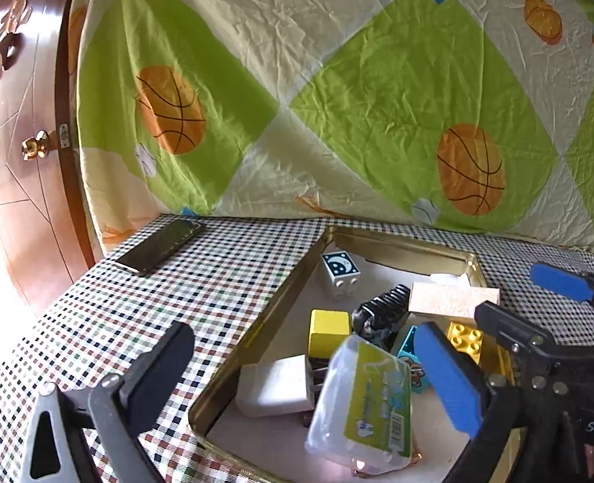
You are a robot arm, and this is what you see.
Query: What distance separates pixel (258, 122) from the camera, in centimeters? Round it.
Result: 39 cm
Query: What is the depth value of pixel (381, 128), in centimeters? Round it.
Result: 36 cm
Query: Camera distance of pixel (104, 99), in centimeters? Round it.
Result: 35 cm
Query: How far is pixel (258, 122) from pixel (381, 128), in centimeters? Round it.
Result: 19 cm
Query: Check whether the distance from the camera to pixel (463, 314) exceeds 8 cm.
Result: yep
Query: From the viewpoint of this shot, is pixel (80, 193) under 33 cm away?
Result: nope
